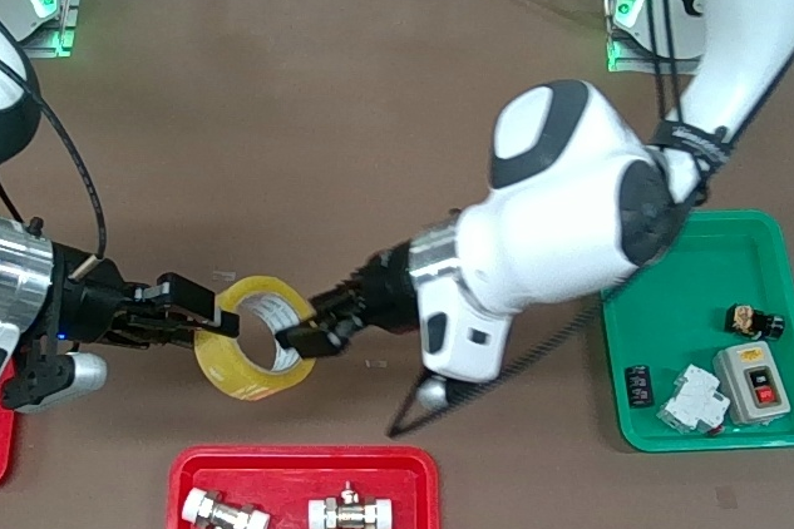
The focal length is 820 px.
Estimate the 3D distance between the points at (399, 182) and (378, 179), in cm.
3.1
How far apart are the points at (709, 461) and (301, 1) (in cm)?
90.2
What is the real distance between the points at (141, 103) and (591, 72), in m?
0.69
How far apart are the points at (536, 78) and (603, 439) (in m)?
0.56
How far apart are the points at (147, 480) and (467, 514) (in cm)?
41.3
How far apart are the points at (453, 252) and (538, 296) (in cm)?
7.0
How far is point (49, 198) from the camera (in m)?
1.19
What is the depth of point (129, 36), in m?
1.28
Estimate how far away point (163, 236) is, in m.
1.17
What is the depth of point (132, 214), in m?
1.18
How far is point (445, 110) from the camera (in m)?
1.24
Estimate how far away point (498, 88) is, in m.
1.24
